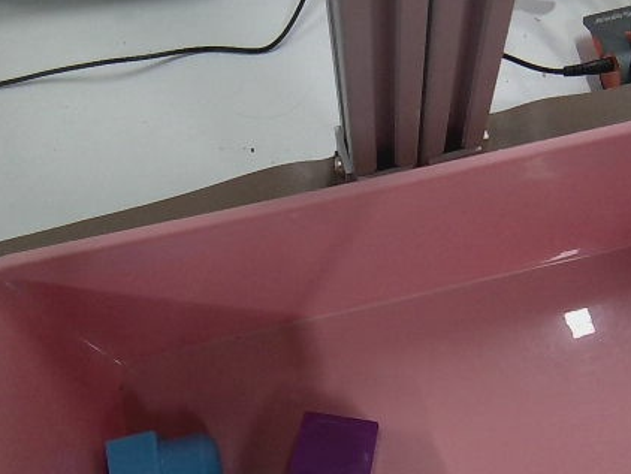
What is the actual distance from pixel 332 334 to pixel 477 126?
4.46 inches

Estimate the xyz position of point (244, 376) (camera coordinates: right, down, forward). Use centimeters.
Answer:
(-3.2, 6.2, 31.1)

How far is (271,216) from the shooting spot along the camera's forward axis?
23.2 centimetres

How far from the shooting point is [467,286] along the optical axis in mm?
319

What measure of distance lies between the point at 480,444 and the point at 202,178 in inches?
10.88

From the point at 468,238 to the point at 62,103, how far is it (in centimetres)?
35.5

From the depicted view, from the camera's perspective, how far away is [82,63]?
0.534 metres

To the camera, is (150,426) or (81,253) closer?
(81,253)

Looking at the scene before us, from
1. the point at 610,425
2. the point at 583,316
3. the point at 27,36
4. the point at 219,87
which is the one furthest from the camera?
the point at 27,36

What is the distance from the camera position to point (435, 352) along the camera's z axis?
308mm

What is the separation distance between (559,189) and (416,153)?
0.243 feet

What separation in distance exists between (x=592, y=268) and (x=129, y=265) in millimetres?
206

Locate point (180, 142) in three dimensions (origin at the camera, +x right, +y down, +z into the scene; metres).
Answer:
(-0.093, -0.065, 0.498)

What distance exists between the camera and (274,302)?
295mm

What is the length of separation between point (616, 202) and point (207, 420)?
0.647 ft

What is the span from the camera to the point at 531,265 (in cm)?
31.8

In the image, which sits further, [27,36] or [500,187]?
[27,36]

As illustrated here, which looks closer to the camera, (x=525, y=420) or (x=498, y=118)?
(x=525, y=420)

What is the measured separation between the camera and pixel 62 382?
0.263m

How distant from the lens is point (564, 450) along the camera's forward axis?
0.284 metres

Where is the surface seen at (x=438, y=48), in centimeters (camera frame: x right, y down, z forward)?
(4.5, -6.8, 25.4)

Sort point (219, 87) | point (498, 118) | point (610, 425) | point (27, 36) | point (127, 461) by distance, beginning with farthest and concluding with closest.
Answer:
1. point (27, 36)
2. point (219, 87)
3. point (498, 118)
4. point (610, 425)
5. point (127, 461)

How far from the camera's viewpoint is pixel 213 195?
35.1cm
